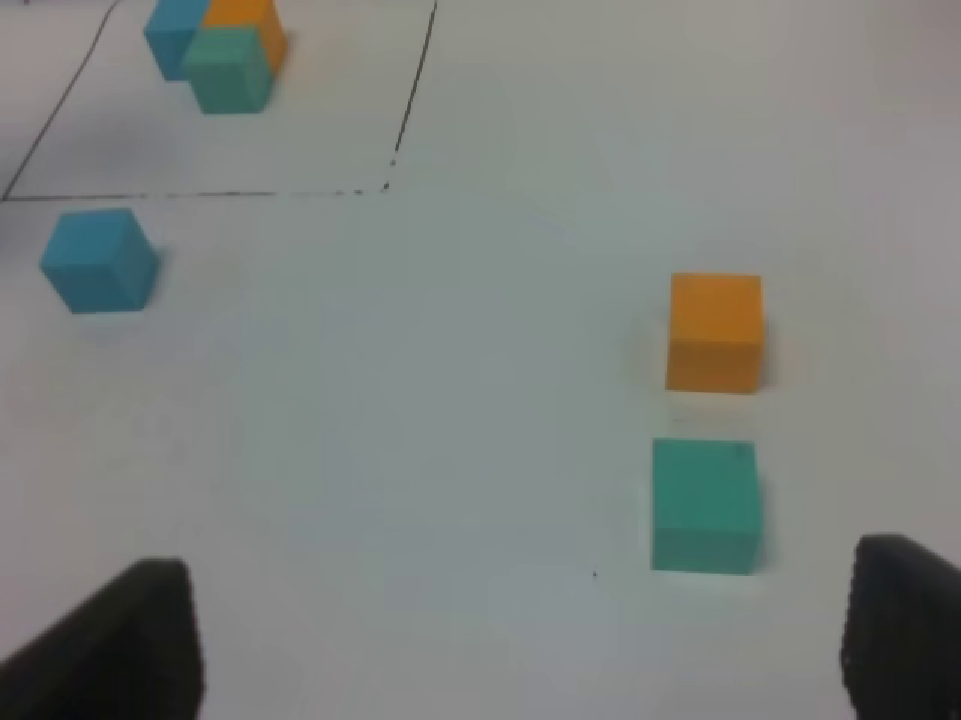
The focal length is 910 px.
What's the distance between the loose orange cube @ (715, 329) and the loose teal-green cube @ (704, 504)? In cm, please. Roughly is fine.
9 cm
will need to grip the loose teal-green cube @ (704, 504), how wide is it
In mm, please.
42 mm
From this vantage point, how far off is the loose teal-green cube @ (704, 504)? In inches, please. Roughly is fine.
14 in
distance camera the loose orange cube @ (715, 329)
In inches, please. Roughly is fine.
16 in
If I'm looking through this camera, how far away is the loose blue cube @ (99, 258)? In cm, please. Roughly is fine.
48 cm
